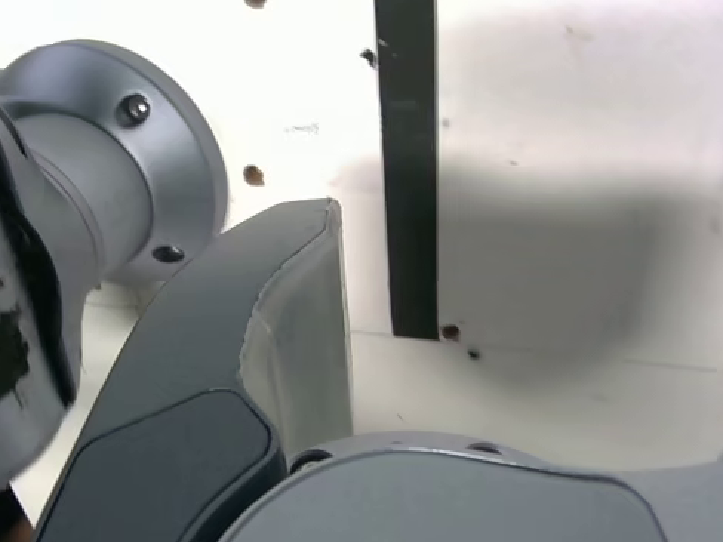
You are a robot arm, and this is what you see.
The Euclidean distance from the straight black tape strip at [406, 139] to pixel [625, 166] measures 7.4 centimetres.
Taking depth into account, pixel [6, 74] and pixel [492, 71] are 17.9 centimetres apart.
A string stretched from pixel [594, 329] to pixel [608, 92] would measure 9.3 centimetres.
Along the camera's viewing axis, the straight black tape strip at [406, 139] is 20.7 centimetres out.
